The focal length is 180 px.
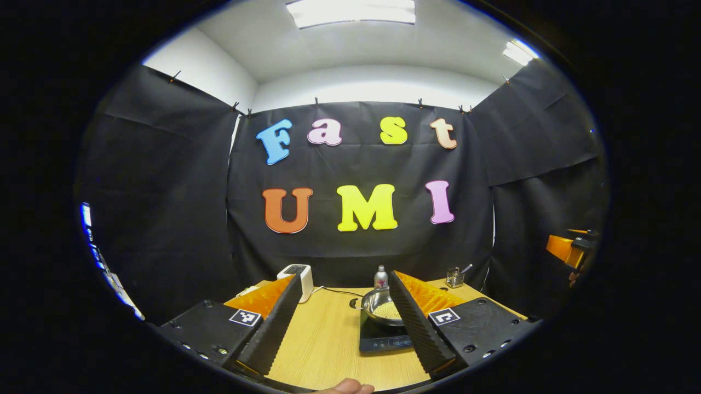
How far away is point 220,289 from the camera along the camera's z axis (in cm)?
69.0

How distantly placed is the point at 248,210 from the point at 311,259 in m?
0.513

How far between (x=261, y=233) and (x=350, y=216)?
1.816 feet

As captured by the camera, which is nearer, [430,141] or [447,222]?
[447,222]

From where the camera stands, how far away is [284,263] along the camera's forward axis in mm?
931

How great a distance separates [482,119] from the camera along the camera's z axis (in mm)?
1046

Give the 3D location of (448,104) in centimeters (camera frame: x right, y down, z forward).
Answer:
(99.9, -109.7, 131.6)

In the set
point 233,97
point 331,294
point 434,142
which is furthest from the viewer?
point 233,97

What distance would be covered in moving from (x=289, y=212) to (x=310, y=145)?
1.635ft

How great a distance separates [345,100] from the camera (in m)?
1.325

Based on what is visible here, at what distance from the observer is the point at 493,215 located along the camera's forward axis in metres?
0.912

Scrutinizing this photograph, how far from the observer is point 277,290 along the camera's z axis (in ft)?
0.352

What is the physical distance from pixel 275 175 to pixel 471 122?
169.0 centimetres

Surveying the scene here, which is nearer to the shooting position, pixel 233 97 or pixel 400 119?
pixel 400 119

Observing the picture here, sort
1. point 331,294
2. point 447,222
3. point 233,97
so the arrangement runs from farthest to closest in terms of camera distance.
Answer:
point 233,97 → point 447,222 → point 331,294

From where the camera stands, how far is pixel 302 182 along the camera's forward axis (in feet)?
3.341

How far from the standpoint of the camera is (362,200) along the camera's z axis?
1.015 metres

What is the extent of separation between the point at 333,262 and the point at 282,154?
0.821 m

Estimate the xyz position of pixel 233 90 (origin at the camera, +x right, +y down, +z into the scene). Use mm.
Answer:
(-1399, -1511, 1346)

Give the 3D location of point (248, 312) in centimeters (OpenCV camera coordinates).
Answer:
(-5.6, 7.0, 6.5)

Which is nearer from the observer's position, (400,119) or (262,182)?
(262,182)

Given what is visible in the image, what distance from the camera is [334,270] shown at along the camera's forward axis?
93.7cm

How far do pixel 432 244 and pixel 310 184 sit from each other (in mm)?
849
